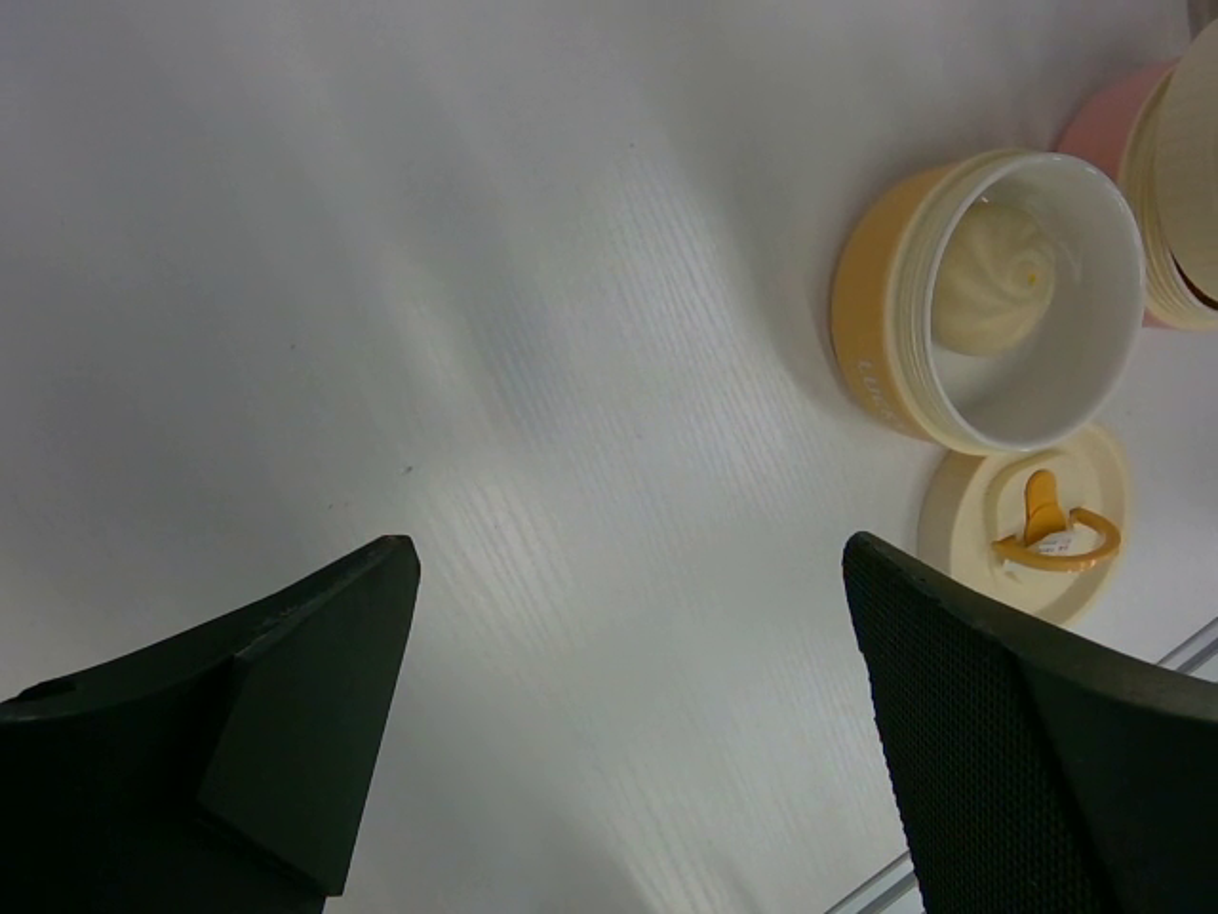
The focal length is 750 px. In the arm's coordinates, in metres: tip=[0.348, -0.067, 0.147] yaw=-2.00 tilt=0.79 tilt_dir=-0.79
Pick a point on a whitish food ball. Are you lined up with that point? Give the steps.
Whitish food ball: pixel (996, 284)
Where the gripper would land, going straight down: (509, 462)
Error right in the picture ~ 0.177 m
Error up in the picture ~ 0.062 m
Picture right, in the arm's axes = (cos(yaw), sin(yaw)) = (cos(-2.00), sin(-2.00)) = (-0.416, -0.909)
Picture up, in the arm's axes = (-sin(yaw), cos(yaw)) = (0.909, -0.416)
Move = error right * picture right + error up * picture up = 0.177 * (-0.416, -0.909) + 0.062 * (0.909, -0.416) = (-0.017, -0.187) m
Target = tip + move = (0.348, -0.067) + (-0.017, -0.187) = (0.331, -0.254) m
Distance to move = sqrt((-0.017)**2 + (-0.187)**2) = 0.188 m
Lined up (within 0.02 m)? 0.188 >= 0.02, so no
